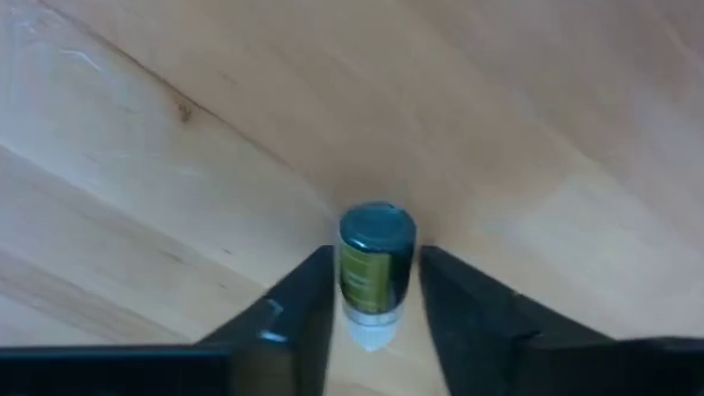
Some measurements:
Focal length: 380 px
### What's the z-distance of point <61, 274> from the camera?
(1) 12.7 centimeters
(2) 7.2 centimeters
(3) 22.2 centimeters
1

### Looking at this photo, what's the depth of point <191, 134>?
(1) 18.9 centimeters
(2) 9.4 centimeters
2

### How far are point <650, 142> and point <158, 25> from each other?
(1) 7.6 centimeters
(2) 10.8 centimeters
2

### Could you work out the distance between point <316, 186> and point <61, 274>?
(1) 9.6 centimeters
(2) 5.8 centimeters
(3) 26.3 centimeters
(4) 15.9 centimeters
1

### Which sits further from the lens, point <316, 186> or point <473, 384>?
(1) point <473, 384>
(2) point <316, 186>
2

